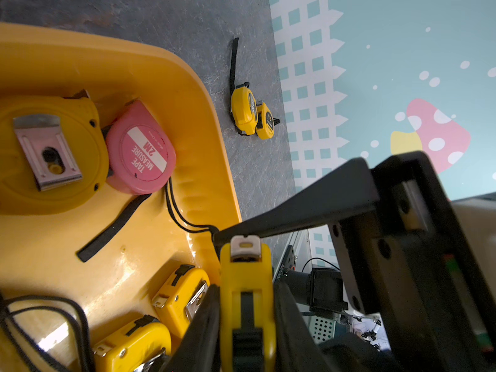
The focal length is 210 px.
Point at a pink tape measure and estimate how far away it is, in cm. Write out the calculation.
Location: (142, 157)
Edge pixels: (112, 171), (164, 132)
Size in the image = √((164 - 112)² + (171 - 132)²) = 65 px
Physical size ≈ 5.3 cm
Distance = focal length · physical size / size in the image = 210 · 5.3 / 65 = 17.1 cm
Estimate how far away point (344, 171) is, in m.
0.104
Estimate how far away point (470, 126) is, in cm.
48.8
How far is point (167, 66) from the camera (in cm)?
14.1
